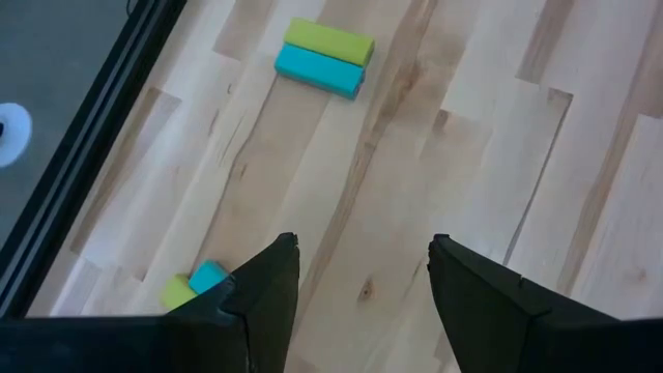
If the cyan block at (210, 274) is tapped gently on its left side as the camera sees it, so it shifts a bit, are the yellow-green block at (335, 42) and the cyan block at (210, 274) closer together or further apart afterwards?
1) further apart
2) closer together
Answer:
2)
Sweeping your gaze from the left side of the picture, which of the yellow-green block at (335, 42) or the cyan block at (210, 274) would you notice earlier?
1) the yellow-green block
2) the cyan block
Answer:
2)
